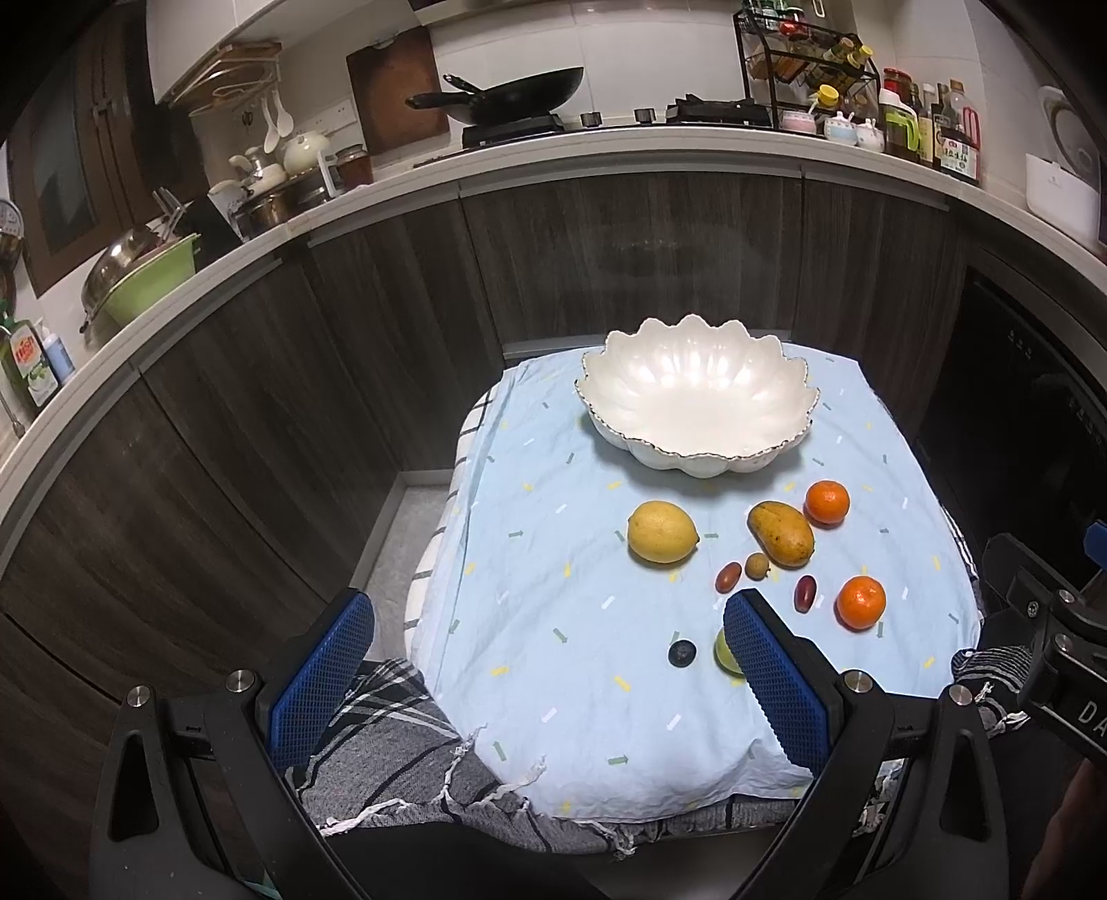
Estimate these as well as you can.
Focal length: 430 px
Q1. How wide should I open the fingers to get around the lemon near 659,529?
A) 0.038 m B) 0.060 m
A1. B

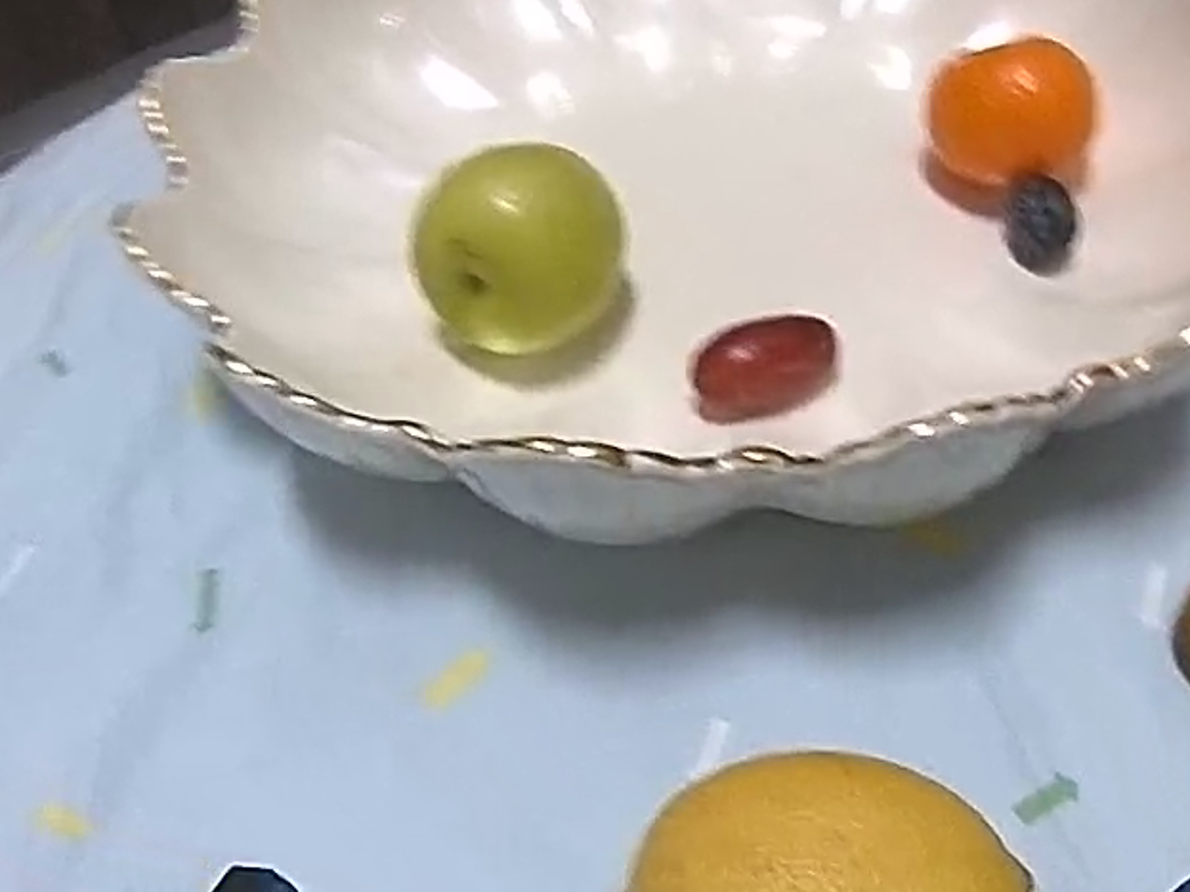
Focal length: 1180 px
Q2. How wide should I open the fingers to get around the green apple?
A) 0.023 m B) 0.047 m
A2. B

